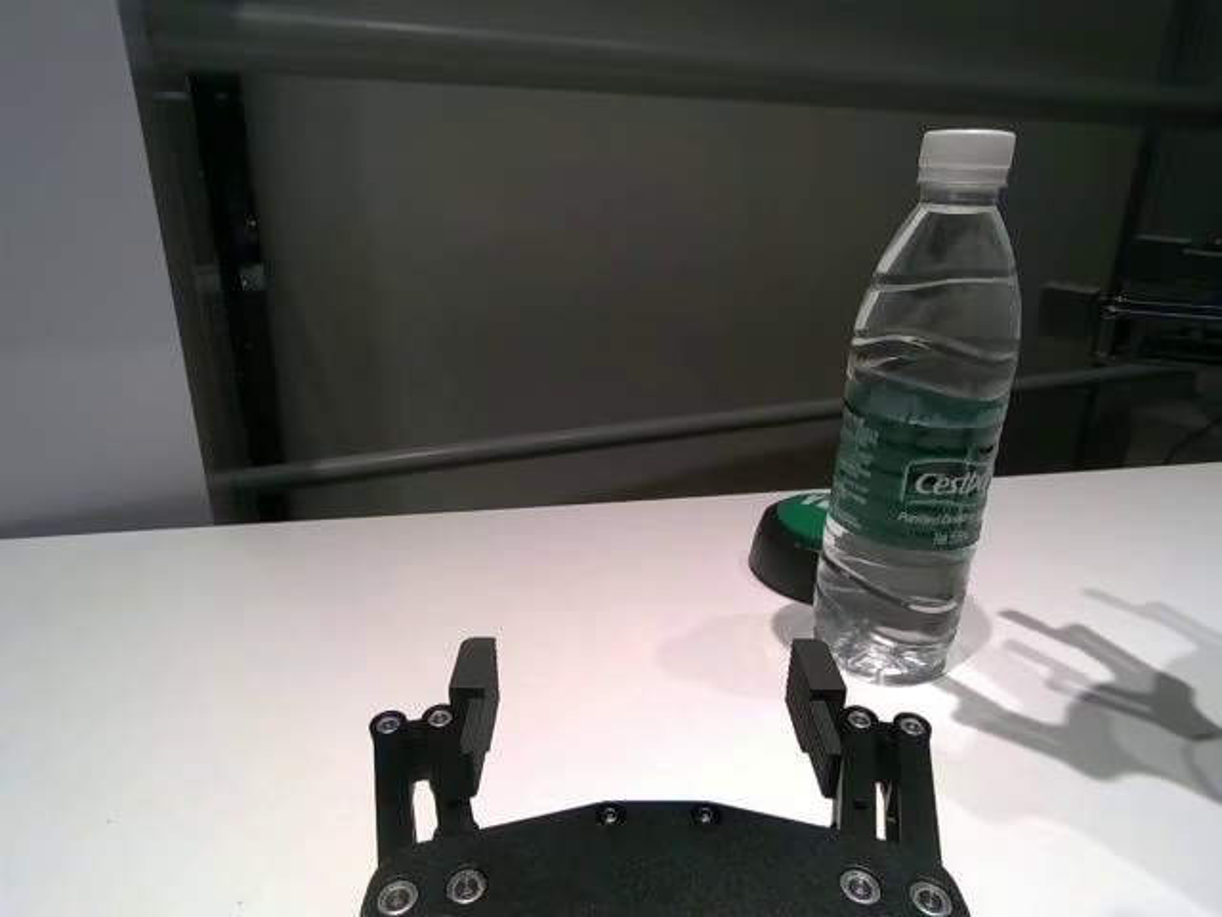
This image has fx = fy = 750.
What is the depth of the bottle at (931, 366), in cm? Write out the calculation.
Actual size: about 21.5 cm
Opposite edges: (869, 678), (978, 131)
Apparent size = sqrt((978 - 869)^2 + (678 - 131)^2) = 558 px
Distance from the camera = focal length * actual size / apparent size = 750 * 21.5 / 558 = 28.9 cm
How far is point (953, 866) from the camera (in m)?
0.232
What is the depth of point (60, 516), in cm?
44.9
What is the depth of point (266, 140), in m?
0.729
